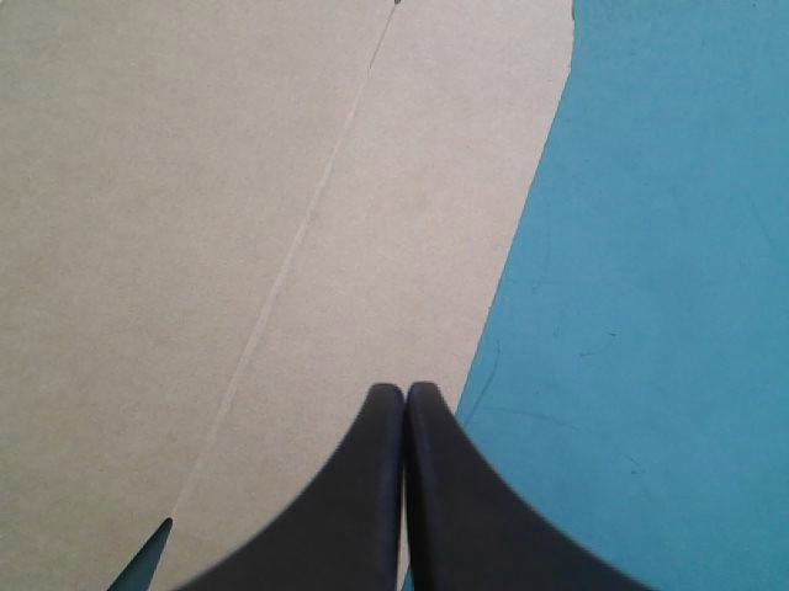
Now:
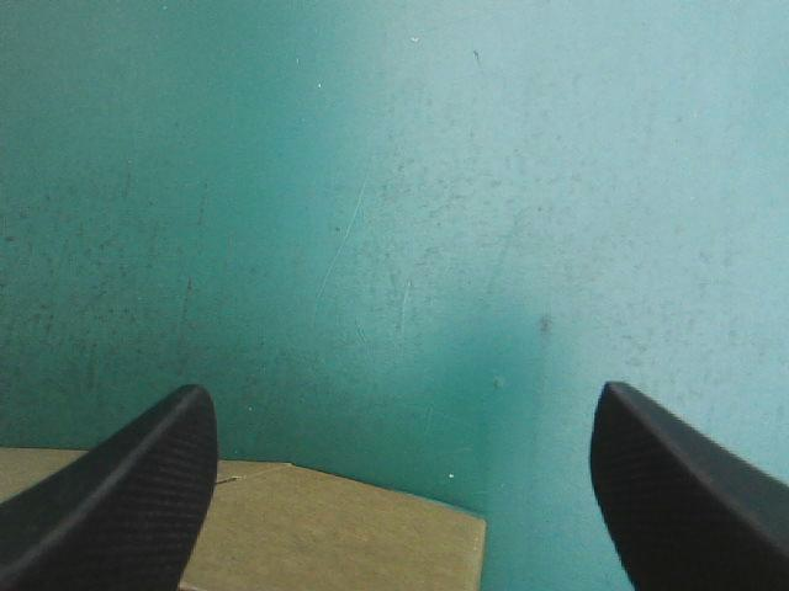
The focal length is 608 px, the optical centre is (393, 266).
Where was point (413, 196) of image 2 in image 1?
out of view
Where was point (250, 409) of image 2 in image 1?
out of view
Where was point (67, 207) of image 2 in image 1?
out of view
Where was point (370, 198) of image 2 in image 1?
out of view
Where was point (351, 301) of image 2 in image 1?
out of view
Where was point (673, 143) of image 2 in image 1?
out of view
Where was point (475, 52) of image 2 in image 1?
out of view
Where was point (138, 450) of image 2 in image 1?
on the gripper
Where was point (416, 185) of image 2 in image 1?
out of view
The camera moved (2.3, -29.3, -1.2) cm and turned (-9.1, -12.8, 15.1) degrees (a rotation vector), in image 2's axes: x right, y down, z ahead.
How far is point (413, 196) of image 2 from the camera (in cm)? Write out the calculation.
Match in image 1: out of view, so can't triangulate
Depth by eye ~ 32.2 cm
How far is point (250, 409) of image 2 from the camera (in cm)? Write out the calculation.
Match in image 1: out of view, so can't triangulate
Depth by eye ~ 32.9 cm
